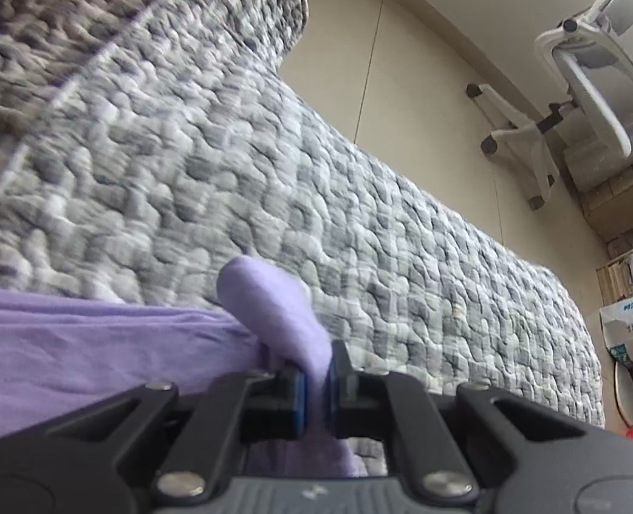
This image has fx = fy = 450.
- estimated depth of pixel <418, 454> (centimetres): 7.0
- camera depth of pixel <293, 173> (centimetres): 27.3
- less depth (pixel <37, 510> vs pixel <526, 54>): pixel <37, 510>
